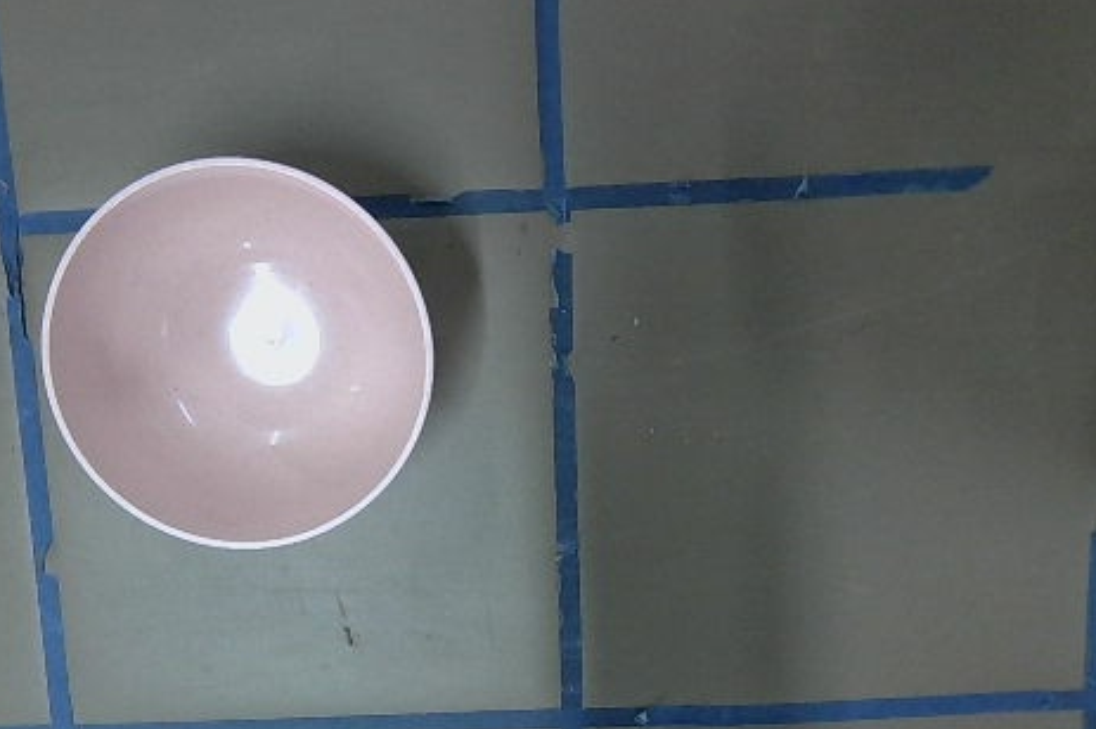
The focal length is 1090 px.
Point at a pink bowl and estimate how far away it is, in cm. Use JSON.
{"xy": [240, 353], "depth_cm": 47.9}
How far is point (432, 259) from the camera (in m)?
0.477
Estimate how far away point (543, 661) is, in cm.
50.7
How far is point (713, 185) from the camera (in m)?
0.469
